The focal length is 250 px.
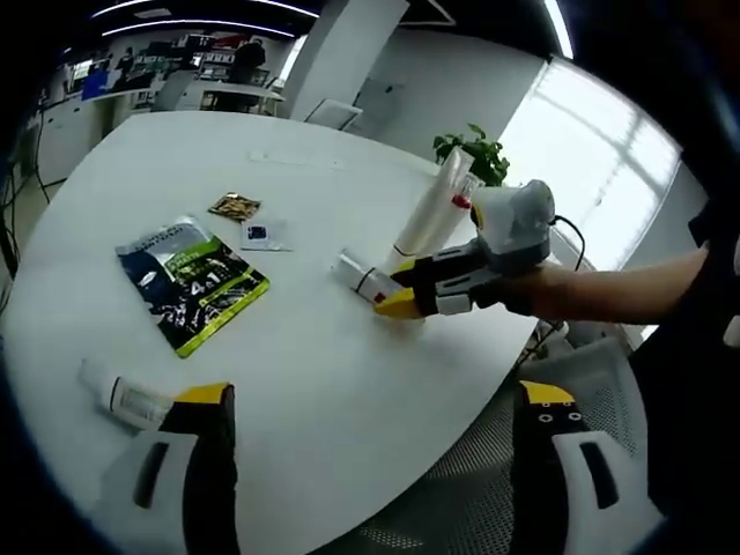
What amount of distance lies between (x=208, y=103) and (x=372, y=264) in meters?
3.776

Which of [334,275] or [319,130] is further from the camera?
[319,130]

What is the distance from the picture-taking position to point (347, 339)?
0.230 metres

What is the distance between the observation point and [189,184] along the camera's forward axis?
11.15 inches

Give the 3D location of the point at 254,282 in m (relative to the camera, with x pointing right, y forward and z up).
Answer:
(-0.121, 0.223, -0.006)

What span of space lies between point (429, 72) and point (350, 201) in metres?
3.194

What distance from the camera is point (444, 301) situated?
0.214 meters

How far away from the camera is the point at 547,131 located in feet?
5.473

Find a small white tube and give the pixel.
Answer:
(120, 396)

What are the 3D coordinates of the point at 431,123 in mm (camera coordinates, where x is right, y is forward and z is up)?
(678, 2482, 1858)

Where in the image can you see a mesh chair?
(463, 496)

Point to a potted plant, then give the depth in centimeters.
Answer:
(474,148), 86.4 centimeters

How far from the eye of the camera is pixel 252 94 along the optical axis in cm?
159.6

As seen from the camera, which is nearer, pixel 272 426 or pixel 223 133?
pixel 272 426

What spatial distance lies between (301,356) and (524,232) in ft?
0.710

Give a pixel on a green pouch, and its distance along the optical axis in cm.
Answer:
[192,286], 18.1 cm

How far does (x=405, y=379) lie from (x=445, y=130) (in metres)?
2.939

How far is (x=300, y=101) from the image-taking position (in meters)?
2.104

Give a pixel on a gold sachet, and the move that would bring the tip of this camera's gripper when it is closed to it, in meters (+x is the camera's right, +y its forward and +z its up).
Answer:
(235,207), offset (-0.195, 0.168, 0.147)

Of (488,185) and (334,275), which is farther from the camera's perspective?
(488,185)

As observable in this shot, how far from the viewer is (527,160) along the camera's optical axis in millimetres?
1912

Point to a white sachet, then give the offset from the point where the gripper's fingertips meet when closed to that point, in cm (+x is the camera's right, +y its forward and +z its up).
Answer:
(263,236), offset (-13.8, 15.6, 10.1)

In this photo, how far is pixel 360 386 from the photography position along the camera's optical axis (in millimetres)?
197
